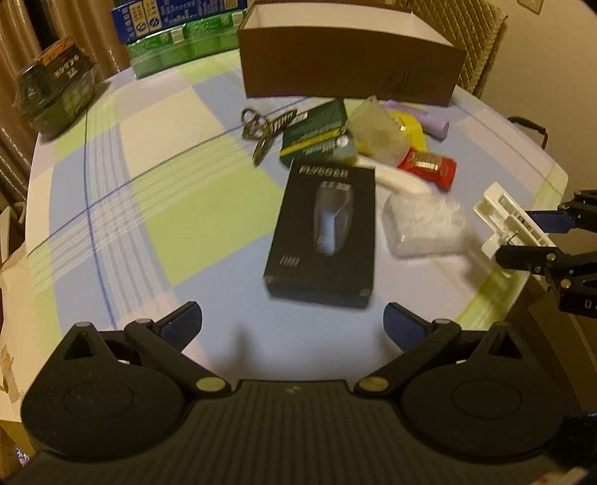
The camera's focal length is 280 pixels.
The open brown cardboard box at (351, 71) lies at roughly 36 cm from the camera.
From the lens, the checked tablecloth at (157, 194) is about 31 cm away.
As the crow flies, the red packet at (430, 166) to the checked tablecloth at (157, 194) is 33 cm.
Between the green box at (318, 131) and the point at (200, 96), the distance is 24 cm.
Looking through the camera, the purple tube at (433, 122) is about 33 cm away.
Of the point at (407, 358) and the yellow packet at (409, 127), the one farther from the camera is the yellow packet at (409, 127).
The real-world distance between the black shaver box at (323, 232) and the purple tube at (433, 122) is approximately 26 cm.
